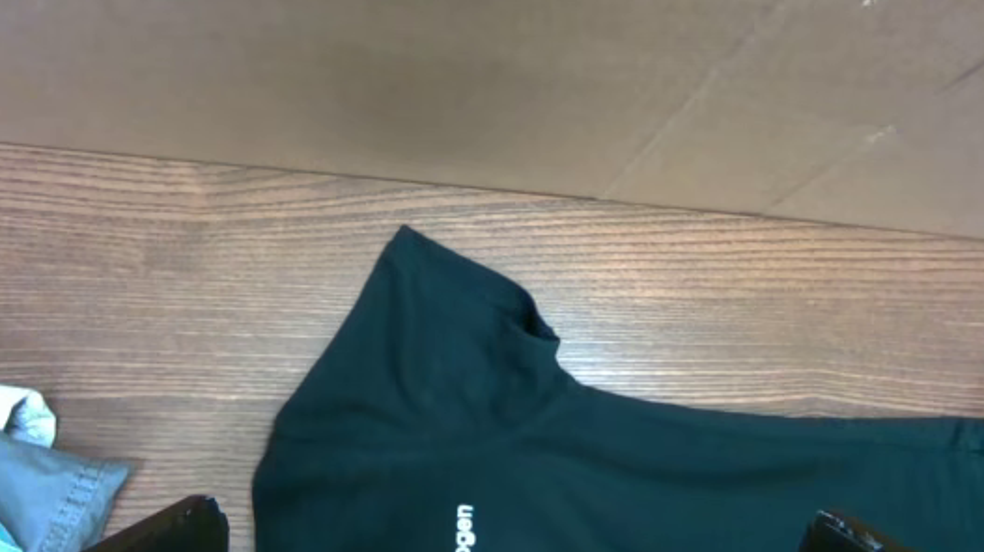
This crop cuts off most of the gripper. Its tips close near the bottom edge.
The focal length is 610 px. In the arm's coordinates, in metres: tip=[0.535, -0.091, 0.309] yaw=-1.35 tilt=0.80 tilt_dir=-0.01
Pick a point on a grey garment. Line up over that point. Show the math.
Grey garment: pixel (49, 489)
Spot straight below the gripper: (398, 518)
Error right in the image: about -0.179 m
Error up in the image: about 0.011 m
Image right, in the arm's axes = (cos(yaw), sin(yaw)) = (cos(-1.35), sin(-1.35)) = (0.219, -0.976)
Image up, in the arm's axes = (-sin(yaw), cos(yaw)) = (0.976, 0.219)
Move = error right * image right + error up * image up = -0.179 * (0.219, -0.976) + 0.011 * (0.976, 0.219) = (-0.028, 0.177) m
New position = tip + move = (0.535, -0.091) + (-0.028, 0.177) = (0.507, 0.086) m
Distance to move = sqrt((-0.028)^2 + 0.177^2) = 0.179 m
Lined up already (within 0.02 m)? 0.179 >= 0.02, so no
